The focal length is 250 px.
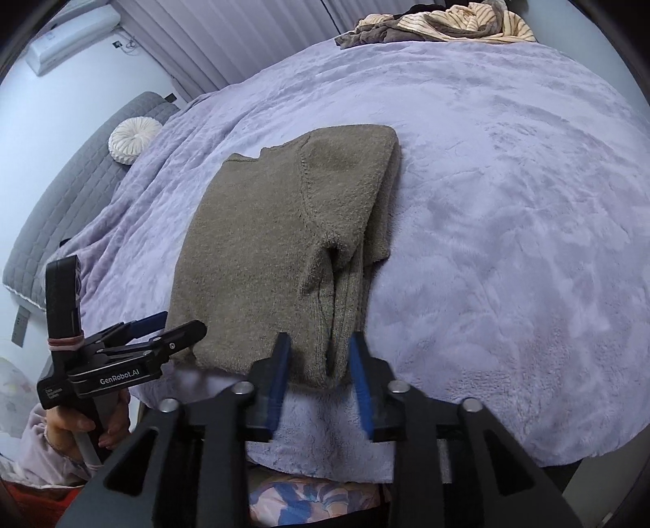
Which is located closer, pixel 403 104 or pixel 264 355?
pixel 264 355

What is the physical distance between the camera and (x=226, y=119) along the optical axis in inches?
28.82

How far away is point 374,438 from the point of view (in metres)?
0.06

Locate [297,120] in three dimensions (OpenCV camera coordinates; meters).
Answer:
(-0.040, -0.299, 0.408)

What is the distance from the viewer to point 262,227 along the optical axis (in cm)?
20.2

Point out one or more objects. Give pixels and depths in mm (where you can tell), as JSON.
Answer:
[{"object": "sleeve", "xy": [345, 191], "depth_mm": 169}, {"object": "round white cushion", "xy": [133, 142], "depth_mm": 958}, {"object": "grey headboard", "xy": [81, 191]}]

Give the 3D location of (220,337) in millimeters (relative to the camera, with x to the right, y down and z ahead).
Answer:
(-76, 46, 179)

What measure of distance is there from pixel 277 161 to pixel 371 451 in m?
0.28

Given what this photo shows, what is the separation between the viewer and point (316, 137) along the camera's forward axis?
244mm

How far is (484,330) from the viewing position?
11.1 centimetres

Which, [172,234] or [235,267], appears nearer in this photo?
[235,267]

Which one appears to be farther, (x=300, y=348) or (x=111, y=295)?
(x=111, y=295)

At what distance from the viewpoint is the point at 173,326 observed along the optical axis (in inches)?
8.51

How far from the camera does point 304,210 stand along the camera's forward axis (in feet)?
0.59

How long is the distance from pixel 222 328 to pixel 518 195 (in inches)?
9.94

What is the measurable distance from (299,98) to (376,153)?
1.468 feet

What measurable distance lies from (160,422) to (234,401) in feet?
0.09

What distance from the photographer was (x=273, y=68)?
1.04 meters
